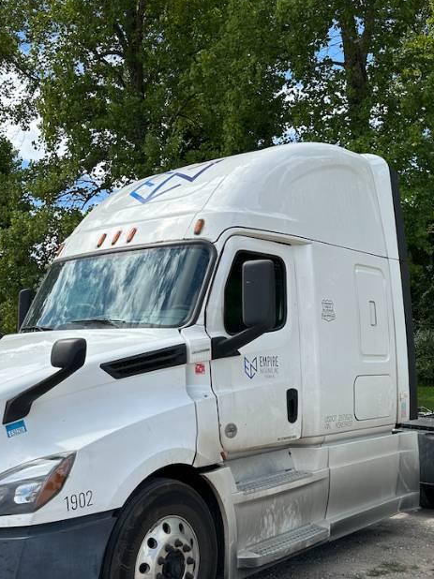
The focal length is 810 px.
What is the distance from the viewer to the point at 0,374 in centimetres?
484

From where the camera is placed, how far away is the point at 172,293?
5722 millimetres

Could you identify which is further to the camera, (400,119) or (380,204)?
(400,119)

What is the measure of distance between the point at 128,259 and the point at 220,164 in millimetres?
1230

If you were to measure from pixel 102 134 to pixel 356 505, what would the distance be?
1472 centimetres

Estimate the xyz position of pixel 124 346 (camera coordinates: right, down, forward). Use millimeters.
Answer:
(-594, 362, 5159)

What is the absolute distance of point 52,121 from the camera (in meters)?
19.8

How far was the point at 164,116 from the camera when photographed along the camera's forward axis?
19890 mm

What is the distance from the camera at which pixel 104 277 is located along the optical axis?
623 centimetres

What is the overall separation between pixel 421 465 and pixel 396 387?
3.44 feet

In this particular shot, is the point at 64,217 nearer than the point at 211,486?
No

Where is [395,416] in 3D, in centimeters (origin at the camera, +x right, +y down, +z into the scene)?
(171, 122, 793)

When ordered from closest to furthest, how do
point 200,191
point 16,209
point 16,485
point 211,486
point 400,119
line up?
point 16,485
point 211,486
point 200,191
point 400,119
point 16,209

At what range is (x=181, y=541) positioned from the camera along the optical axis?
16.4 ft

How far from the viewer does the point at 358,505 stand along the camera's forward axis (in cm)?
701

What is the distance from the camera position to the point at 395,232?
8271mm

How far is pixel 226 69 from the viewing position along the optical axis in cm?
1770

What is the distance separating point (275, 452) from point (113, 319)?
1613mm

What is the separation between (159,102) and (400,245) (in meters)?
12.2

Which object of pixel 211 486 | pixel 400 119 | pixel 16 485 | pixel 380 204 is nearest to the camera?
pixel 16 485

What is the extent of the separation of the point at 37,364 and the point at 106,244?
5.87ft

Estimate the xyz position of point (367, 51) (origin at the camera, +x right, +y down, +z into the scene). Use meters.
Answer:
(3.28, -5.20, 17.80)

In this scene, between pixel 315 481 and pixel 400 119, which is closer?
pixel 315 481
